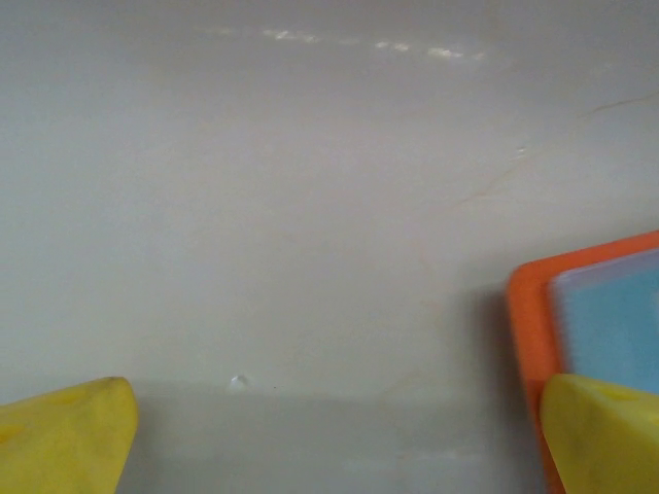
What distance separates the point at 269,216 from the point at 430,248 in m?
0.046

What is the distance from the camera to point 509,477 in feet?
0.374

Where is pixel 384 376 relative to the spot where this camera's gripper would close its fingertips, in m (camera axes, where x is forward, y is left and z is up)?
(0.019, -0.014, -0.001)

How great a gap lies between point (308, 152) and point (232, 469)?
90 millimetres

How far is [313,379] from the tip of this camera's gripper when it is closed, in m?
0.019

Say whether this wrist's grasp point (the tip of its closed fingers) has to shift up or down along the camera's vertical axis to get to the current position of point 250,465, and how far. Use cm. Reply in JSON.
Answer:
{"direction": "down", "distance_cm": 2.6}

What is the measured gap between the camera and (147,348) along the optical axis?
110mm

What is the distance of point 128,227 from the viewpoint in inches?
4.33

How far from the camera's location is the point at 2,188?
109mm

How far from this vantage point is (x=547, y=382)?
3.62 inches

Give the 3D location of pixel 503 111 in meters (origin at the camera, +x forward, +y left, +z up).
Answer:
(0.113, -0.049, 0.038)

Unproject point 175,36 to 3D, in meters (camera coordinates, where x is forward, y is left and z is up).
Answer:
(0.110, 0.042, 0.058)

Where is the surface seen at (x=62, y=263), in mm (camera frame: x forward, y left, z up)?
(109, 73, -5)

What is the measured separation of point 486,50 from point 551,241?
5.7cm

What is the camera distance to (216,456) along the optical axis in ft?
0.365

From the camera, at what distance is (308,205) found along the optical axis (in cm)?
11.2

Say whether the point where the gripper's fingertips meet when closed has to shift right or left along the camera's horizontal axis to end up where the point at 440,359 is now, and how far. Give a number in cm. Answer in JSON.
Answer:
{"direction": "right", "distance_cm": 2.9}

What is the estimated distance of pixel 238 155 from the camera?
111 mm

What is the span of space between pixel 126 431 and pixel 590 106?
14.7 cm

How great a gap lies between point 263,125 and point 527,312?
8.6 cm

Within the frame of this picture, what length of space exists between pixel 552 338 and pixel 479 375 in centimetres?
2.3

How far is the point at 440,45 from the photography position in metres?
0.113
